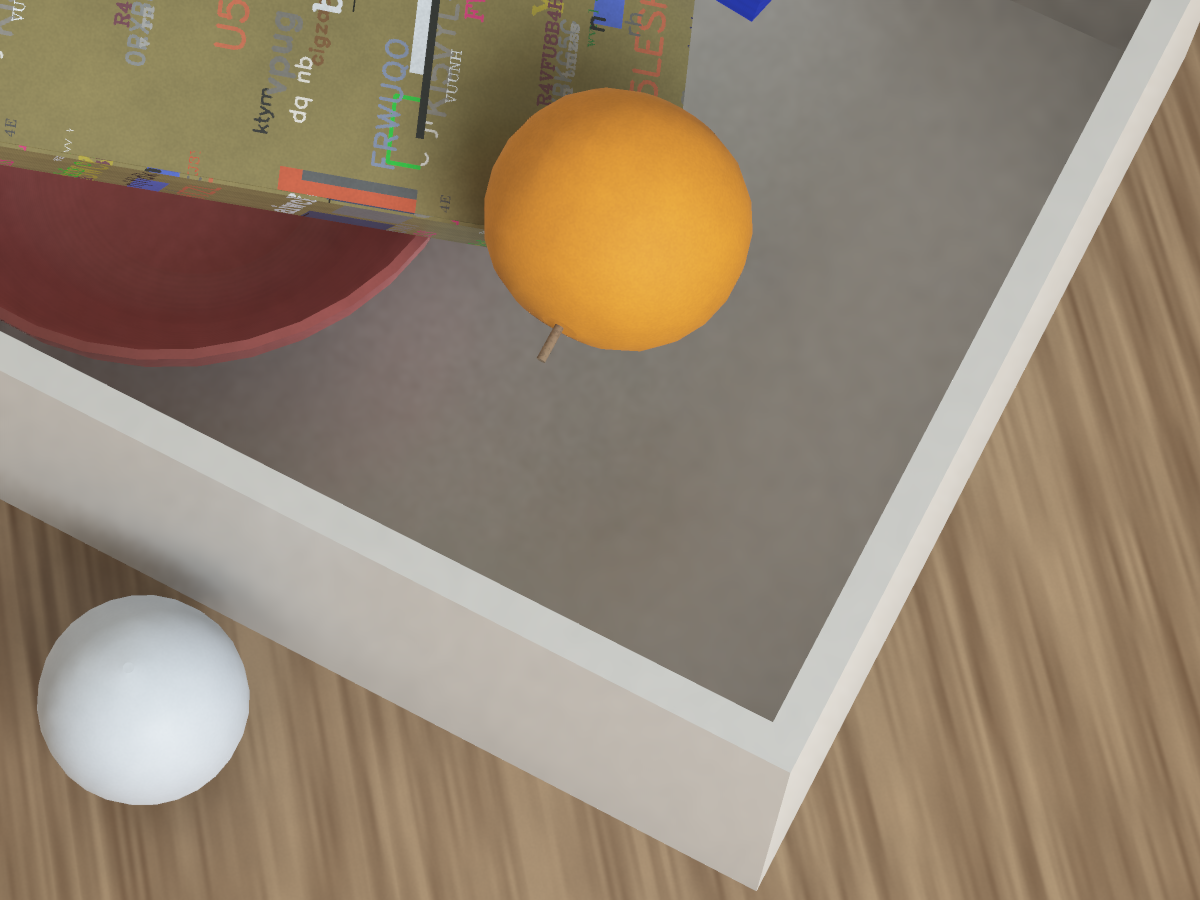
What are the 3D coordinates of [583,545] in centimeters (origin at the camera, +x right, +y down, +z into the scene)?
(-0.5, 2.8, 78.4)

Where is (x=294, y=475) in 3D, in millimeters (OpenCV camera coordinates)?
(-89, 7, 791)

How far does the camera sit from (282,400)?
0.800 metres

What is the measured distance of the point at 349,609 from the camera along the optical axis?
0.705 metres

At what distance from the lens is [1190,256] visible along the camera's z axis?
825mm

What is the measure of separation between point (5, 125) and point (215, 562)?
129mm

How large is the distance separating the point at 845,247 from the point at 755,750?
0.227 m

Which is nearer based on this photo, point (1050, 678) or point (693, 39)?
point (1050, 678)

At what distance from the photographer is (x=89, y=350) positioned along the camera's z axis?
74.2cm

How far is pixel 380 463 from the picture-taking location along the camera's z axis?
31.20 inches

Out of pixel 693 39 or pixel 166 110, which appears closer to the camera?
pixel 166 110

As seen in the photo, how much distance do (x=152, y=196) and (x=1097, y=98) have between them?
0.292 metres

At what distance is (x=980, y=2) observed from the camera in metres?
0.855

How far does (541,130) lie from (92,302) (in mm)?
178

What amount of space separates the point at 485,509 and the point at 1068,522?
0.170 meters

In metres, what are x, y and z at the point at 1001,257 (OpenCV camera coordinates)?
(0.121, -0.058, 0.821)

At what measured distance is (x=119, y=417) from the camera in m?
0.670

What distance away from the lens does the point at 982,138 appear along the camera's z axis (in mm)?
836

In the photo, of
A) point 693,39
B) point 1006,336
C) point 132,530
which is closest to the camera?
point 1006,336

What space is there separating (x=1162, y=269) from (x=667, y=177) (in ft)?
0.701

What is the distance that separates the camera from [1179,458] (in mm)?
800

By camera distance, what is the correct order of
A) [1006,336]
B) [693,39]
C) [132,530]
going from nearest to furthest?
[1006,336] → [132,530] → [693,39]

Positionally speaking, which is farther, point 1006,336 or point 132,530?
point 132,530
